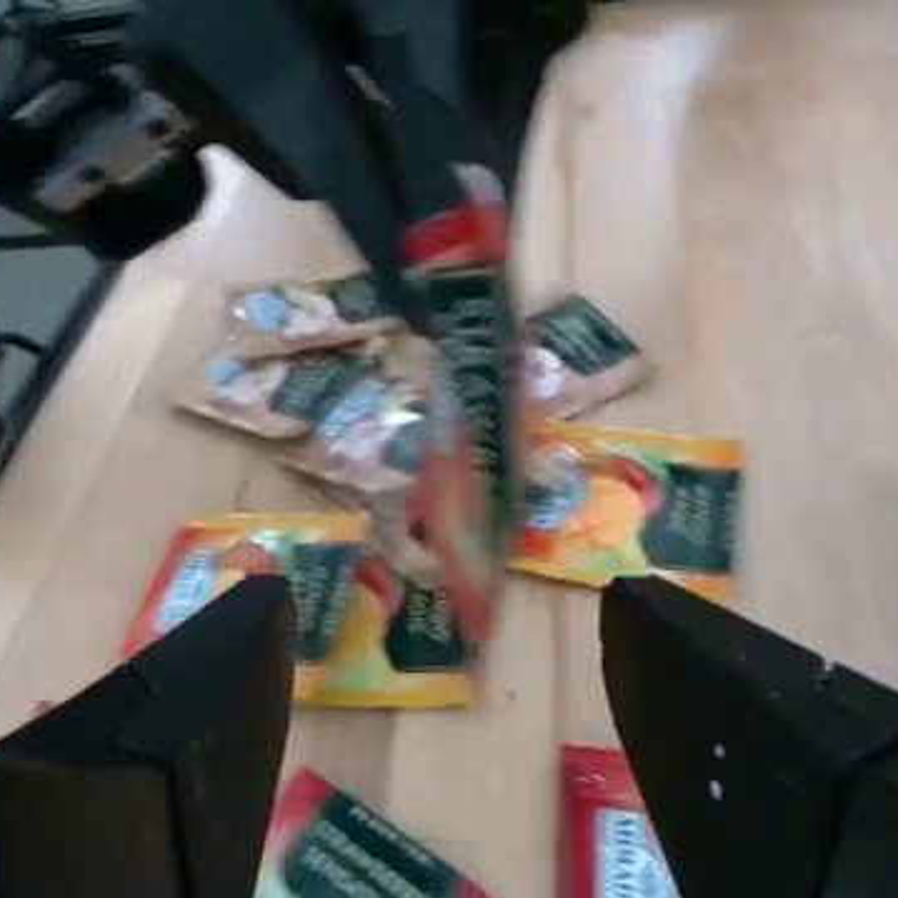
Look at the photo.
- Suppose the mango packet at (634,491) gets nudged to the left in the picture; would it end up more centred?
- yes
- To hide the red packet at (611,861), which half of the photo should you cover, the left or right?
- right
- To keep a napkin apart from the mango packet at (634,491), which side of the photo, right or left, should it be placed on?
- left
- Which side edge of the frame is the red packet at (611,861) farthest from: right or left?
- left
